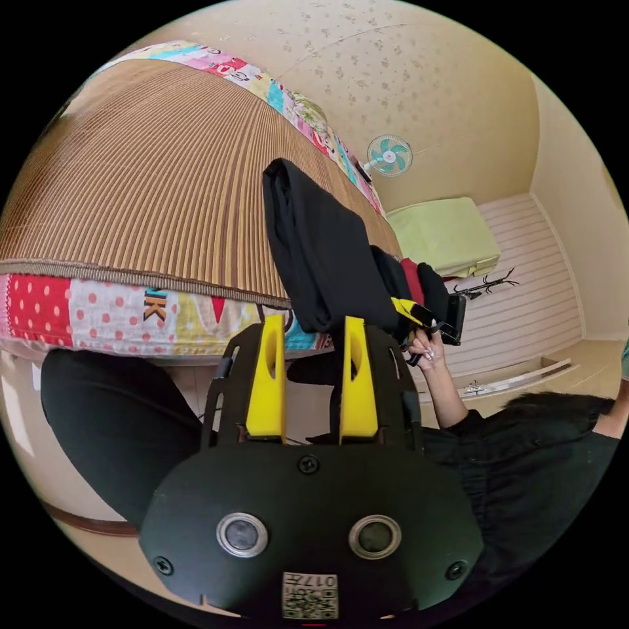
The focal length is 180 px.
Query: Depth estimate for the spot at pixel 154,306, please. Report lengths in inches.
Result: 5.5 in
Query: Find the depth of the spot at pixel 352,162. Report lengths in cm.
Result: 107.0 cm
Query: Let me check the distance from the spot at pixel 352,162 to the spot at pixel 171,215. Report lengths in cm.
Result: 147.1 cm
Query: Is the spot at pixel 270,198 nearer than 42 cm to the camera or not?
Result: yep
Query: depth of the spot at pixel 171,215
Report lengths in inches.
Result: 6.1 in
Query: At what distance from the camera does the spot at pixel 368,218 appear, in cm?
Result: 83.4 cm
